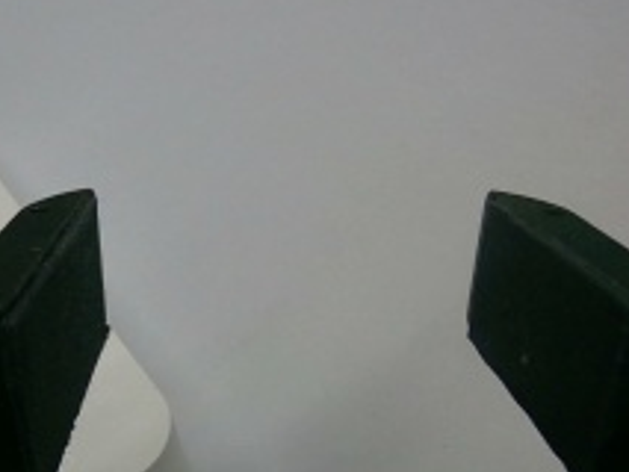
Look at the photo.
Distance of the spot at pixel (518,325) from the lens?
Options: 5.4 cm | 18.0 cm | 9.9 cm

9.9 cm

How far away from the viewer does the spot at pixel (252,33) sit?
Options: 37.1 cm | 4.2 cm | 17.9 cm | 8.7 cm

37.1 cm

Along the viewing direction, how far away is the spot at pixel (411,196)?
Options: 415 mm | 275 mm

275 mm

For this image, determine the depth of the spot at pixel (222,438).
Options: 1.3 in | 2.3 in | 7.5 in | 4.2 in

7.5 in

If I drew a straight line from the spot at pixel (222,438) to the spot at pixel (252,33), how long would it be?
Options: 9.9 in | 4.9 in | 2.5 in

9.9 in

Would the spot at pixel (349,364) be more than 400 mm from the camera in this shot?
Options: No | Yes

No

